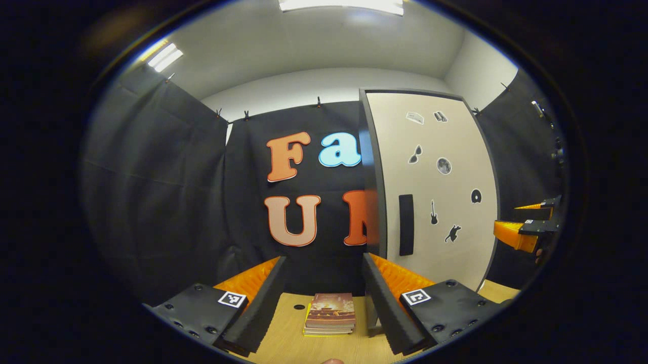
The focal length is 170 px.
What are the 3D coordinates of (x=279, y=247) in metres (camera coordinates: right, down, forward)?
(-0.235, 0.392, 0.782)

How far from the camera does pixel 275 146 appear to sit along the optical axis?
0.895 meters

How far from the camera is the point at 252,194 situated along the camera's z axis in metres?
0.854

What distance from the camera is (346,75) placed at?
153.0 cm

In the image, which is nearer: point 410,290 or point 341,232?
point 410,290

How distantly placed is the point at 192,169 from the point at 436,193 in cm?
99.4

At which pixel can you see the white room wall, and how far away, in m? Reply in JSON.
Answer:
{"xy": [314, 86], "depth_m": 1.522}

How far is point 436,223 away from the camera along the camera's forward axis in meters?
0.292

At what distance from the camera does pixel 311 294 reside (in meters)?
0.711

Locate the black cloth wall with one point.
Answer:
(167, 192)

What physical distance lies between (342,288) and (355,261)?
0.681 ft

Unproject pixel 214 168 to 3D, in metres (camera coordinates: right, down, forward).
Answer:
(-0.634, -0.100, 0.794)

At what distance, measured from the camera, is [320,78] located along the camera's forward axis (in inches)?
60.57

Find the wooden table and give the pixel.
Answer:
(288,344)

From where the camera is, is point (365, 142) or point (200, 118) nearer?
point (365, 142)

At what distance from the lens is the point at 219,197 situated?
794 millimetres

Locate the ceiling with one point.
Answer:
(304, 45)

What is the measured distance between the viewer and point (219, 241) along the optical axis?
70.6cm

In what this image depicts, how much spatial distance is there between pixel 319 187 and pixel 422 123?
0.577m

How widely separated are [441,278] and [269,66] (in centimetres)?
252.9

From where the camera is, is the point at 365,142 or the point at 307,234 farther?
the point at 307,234
